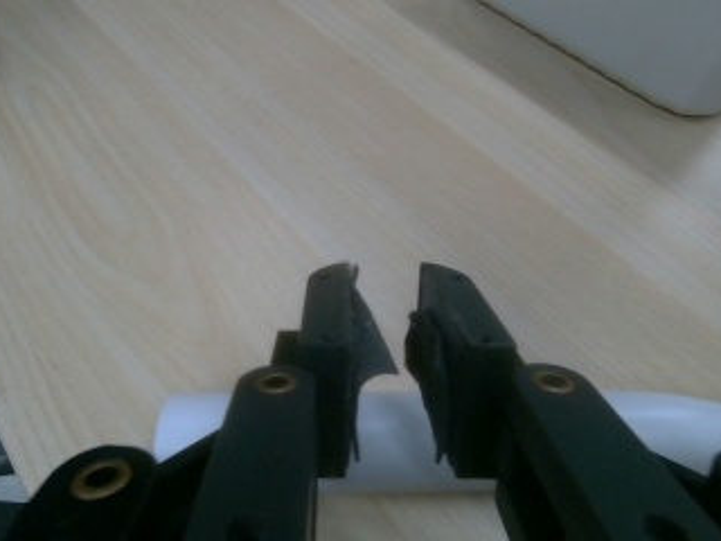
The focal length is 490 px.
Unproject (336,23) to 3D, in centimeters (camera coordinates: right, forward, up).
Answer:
(-1.2, 23.6, 12.0)

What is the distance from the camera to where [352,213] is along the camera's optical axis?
0.181 meters

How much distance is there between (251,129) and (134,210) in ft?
0.188

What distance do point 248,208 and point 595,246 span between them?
126 millimetres

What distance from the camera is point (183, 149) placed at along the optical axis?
0.193 meters

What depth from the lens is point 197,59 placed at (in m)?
0.220

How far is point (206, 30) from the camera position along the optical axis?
231 millimetres

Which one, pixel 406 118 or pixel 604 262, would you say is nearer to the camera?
pixel 604 262

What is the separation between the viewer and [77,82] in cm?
21.1

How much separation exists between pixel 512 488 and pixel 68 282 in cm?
15.4

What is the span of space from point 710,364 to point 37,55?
296 mm

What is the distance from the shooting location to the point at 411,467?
12.5 cm

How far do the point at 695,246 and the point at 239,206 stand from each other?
16.5 centimetres

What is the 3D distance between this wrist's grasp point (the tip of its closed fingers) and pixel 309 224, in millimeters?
72

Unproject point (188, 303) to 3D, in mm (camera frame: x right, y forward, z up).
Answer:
(-57, 160, -11)

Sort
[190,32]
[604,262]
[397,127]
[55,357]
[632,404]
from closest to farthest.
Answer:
[632,404] < [55,357] < [604,262] < [397,127] < [190,32]

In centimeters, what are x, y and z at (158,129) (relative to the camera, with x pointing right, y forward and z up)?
(-8.3, 19.8, 5.8)

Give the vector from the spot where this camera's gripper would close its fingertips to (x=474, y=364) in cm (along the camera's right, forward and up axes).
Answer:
(1.3, -3.7, -0.8)

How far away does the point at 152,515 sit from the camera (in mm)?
56

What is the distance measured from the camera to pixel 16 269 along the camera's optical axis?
0.538 feet

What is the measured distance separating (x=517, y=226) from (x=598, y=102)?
0.263 ft

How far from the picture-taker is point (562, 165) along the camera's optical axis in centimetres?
19.6

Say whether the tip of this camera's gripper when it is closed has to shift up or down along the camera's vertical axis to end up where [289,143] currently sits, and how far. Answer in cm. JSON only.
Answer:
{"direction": "up", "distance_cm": 5.8}

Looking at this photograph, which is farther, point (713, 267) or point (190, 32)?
point (190, 32)

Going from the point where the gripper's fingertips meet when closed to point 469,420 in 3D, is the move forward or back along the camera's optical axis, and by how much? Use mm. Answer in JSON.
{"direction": "back", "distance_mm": 36}

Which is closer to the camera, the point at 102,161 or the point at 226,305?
the point at 226,305

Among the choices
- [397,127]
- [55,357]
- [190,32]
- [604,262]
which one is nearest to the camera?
[55,357]
